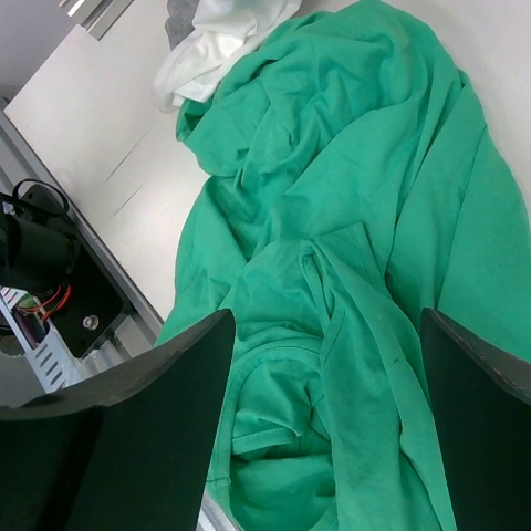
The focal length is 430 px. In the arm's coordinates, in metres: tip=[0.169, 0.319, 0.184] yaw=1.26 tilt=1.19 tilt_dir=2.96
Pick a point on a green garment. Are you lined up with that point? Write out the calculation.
Green garment: pixel (361, 205)
Where the gripper would land if lowered straight down: (386, 352)
Gap right in the picture ≈ -0.019 m
Gap up in the picture ≈ 0.108 m
Picture right, in the arm's axes = (cos(yaw), sin(yaw)) = (cos(1.26), sin(1.26)) = (0.306, 0.952)
Picture up, in the arm's axes = (-sin(yaw), cos(yaw)) = (-0.952, 0.306)
Move = gap right · picture right + gap up · picture up = -0.019 · (0.306, 0.952) + 0.108 · (-0.952, 0.306) = (-0.109, 0.015) m
Goal = tip + move = (0.169, 0.319) + (-0.109, 0.015) = (0.060, 0.334) m
Length of the move = √((-0.109)² + 0.015²) = 0.110 m
Lined up (within 0.02 m)? 0.110 ≥ 0.02, so no
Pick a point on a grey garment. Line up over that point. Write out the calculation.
Grey garment: pixel (184, 30)
Where the gripper would land if lowered straight down: (386, 352)
Gap right in the picture ≈ -0.186 m
Gap up in the picture ≈ 0.311 m
Picture right, in the arm's axes = (cos(yaw), sin(yaw)) = (cos(1.26), sin(1.26)) = (0.306, 0.952)
Picture up, in the arm's axes = (-sin(yaw), cos(yaw)) = (-0.952, 0.306)
Move = gap right · picture right + gap up · picture up = -0.186 · (0.306, 0.952) + 0.311 · (-0.952, 0.306) = (-0.353, -0.082) m
Goal = tip + move = (0.169, 0.319) + (-0.353, -0.082) = (-0.184, 0.237) m
Length of the move = √((-0.353)² + (-0.082)²) = 0.362 m
Lined up before moving (within 0.02 m)? 0.362 ≥ 0.02, so no
